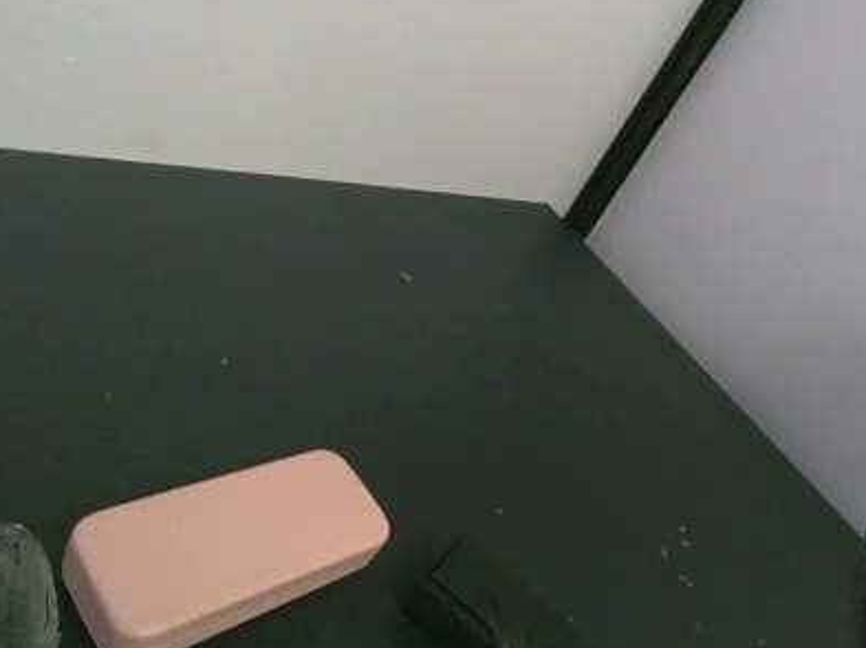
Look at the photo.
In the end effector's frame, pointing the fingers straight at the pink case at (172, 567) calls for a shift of 13.2 cm left and 22.1 cm down.
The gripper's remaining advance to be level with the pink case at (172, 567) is 22.6 cm.
